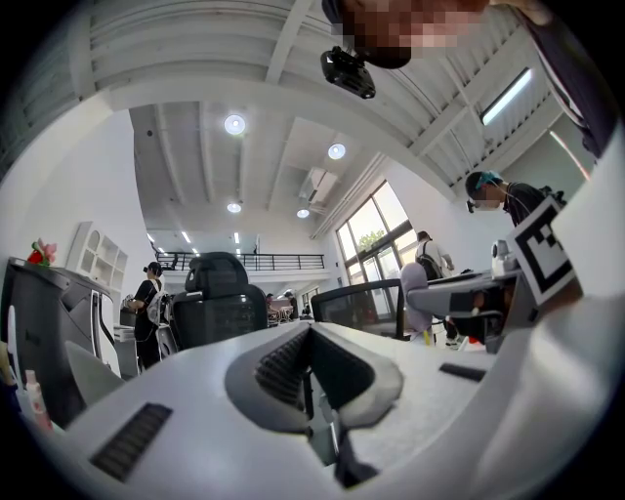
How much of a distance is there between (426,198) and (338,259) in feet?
12.78

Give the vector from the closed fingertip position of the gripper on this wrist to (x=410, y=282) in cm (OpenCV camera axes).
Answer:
(11.2, -1.5, 4.8)

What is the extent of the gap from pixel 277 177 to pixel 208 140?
251.9cm

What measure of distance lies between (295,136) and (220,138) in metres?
2.23

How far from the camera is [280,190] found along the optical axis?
544.5 centimetres

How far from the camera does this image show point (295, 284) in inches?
244.39

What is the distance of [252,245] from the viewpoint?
5.80 meters

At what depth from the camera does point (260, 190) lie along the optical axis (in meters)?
5.33

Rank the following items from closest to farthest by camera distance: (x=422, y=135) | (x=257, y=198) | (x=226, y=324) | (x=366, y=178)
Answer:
1. (x=226, y=324)
2. (x=422, y=135)
3. (x=366, y=178)
4. (x=257, y=198)

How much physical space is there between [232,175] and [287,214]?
9.339ft

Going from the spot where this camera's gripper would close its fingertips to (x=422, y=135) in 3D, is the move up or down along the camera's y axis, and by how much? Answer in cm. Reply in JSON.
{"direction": "up", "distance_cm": 153.4}

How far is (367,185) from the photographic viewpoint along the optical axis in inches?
181.13

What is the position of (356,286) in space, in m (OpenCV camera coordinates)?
(0.198, 0.157, 0.622)

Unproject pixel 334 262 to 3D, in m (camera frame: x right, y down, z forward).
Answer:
(0.990, 0.490, 6.327)

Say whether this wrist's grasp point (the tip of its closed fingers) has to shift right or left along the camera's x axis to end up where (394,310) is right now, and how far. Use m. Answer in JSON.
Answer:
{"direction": "right", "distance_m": 0.403}

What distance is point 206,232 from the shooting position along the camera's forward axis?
487.2 centimetres

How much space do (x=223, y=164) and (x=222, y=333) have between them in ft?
17.80

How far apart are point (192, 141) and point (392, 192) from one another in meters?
6.13

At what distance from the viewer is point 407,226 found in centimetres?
365.7

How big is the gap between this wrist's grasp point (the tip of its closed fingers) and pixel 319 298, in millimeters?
543

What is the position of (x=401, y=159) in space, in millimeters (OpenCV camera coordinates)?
(1113, -1129, 1486)

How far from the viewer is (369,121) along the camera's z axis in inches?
47.21

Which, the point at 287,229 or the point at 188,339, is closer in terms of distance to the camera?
the point at 188,339

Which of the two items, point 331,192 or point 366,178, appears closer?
point 366,178

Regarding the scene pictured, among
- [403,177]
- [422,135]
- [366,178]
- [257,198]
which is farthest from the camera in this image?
[257,198]

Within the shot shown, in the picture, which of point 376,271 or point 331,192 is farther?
point 331,192

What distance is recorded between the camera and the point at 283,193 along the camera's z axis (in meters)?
5.59
